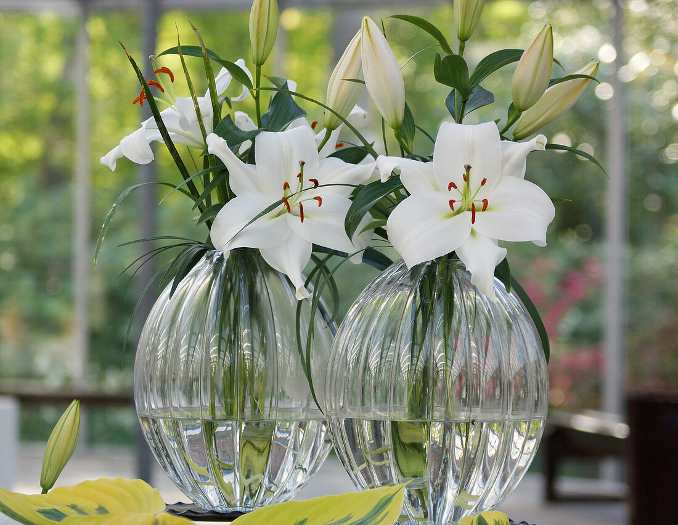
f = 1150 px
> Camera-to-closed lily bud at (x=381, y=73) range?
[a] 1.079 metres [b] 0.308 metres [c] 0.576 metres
a
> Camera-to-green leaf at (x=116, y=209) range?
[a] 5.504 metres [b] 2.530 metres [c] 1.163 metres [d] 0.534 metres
c
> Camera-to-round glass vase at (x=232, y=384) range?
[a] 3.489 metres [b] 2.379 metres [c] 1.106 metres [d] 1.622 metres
c
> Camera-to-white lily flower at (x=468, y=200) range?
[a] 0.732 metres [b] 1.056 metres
b
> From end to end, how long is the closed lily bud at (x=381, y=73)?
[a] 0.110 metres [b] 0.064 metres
a
